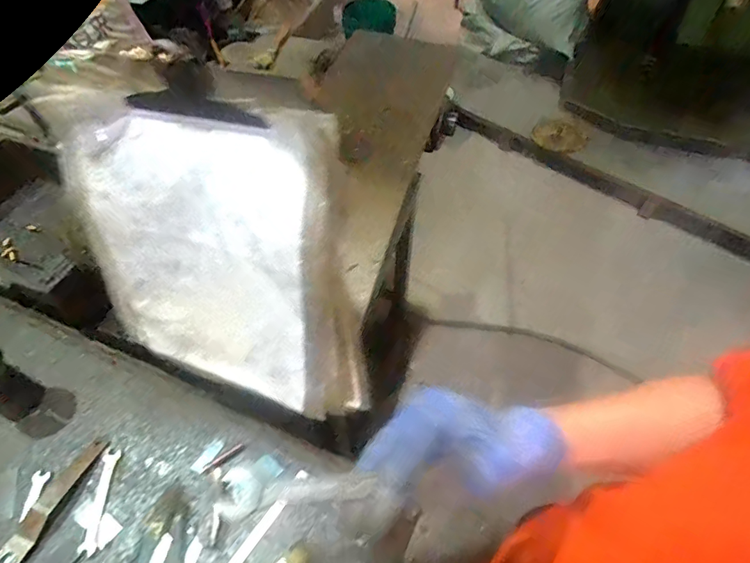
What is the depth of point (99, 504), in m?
0.514
